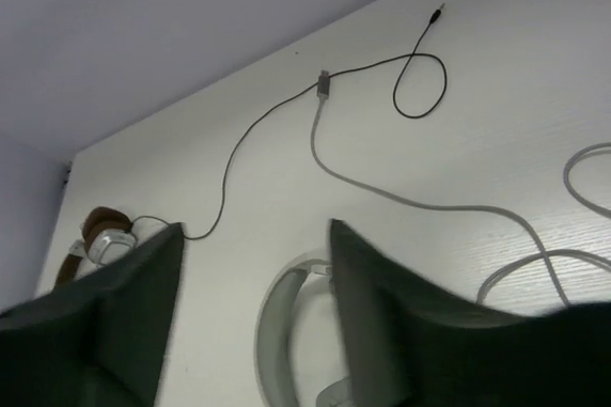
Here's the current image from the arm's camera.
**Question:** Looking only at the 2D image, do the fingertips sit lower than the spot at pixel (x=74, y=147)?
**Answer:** yes

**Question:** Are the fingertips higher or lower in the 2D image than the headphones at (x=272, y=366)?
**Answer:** higher

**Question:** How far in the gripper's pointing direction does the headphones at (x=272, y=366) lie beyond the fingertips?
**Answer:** around 5.1 cm

